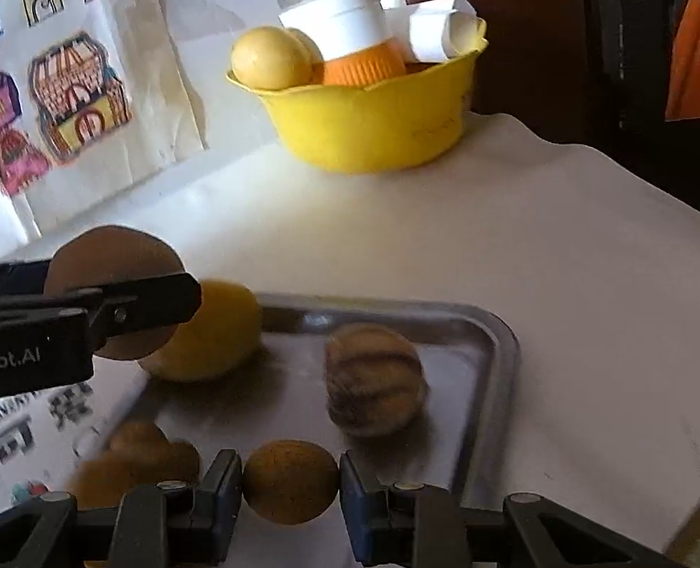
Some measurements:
**Q: distance between pixel column 169, row 175 and pixel column 256, row 405, in mm?**
299 mm.

**Estimate how far from the lens pixel column 42, row 137 is. Use mm.**
390 mm.

**Which is the closer of the two, pixel column 663, row 6 or pixel column 256, row 405?**
Pixel column 256, row 405.

**Need depth of pixel column 169, row 175 from the camera. Use mm.**
487 mm.

